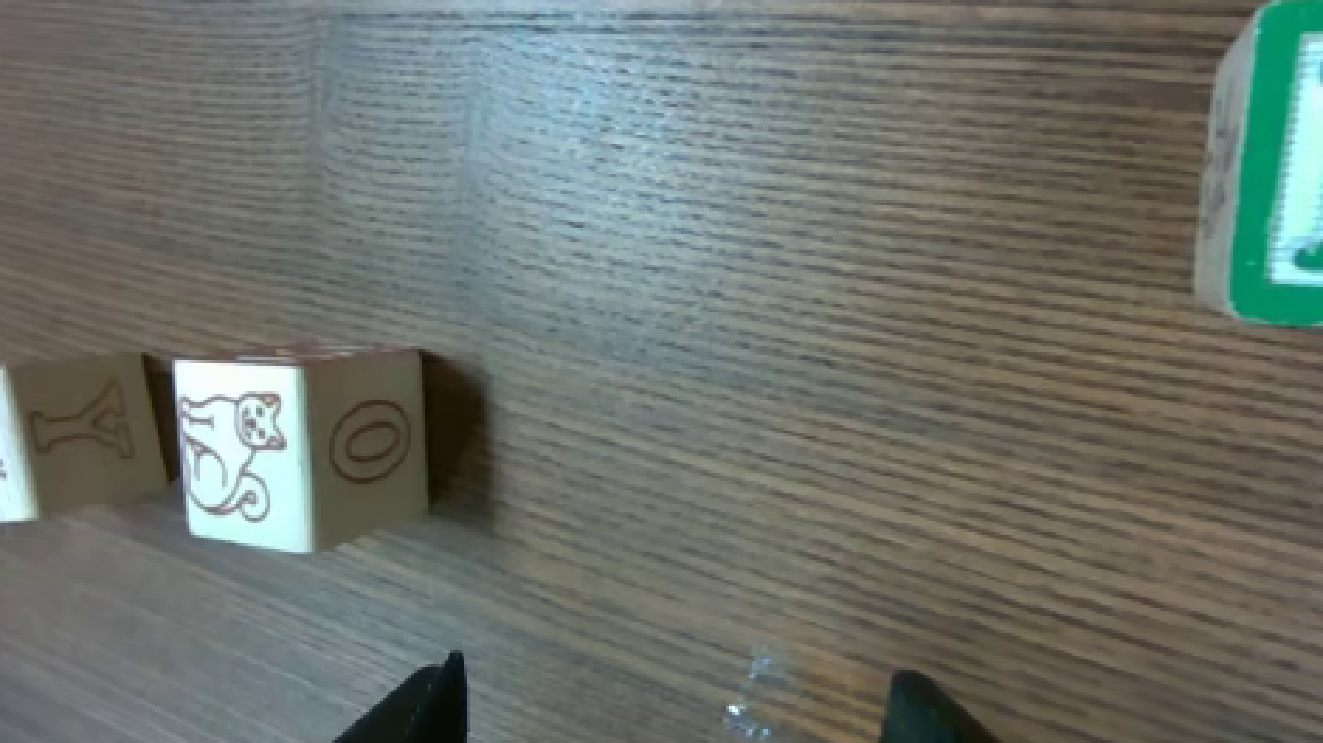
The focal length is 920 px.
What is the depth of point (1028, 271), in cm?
12.3
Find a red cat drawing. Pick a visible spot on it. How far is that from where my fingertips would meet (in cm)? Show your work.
Where the fingertips would meet: pixel (670, 712), depth ≈ 9.5 cm
Red cat drawing: pixel (226, 423), depth ≈ 14.8 cm
Ahead = object depth − fingertip depth = 14.8 − 9.5 = 5.3 cm
Right of the fingertips ≈ -7.2 cm
Down from the fingertips ≈ -2.7 cm
Straight-line distance = √(ahead² + right² + down²) = √(5.3² + (-7.2)² + (-2.7)²) = 9.3 cm
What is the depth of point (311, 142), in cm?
17.3
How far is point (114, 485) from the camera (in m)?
0.19
